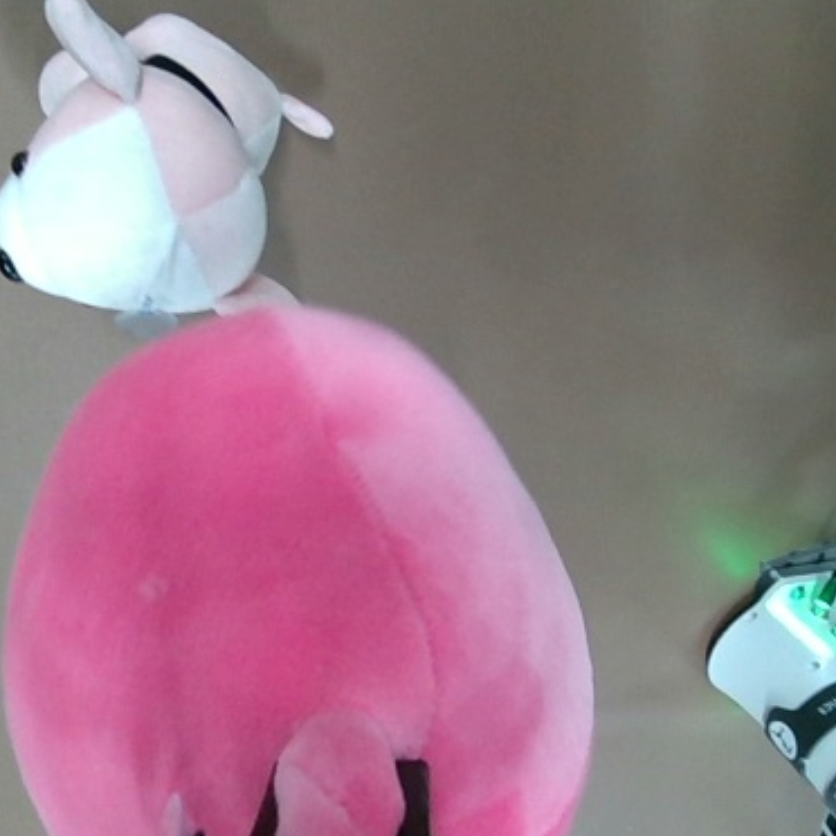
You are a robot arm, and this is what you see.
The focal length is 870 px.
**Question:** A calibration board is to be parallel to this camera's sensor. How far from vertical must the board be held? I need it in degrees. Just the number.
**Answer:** 56

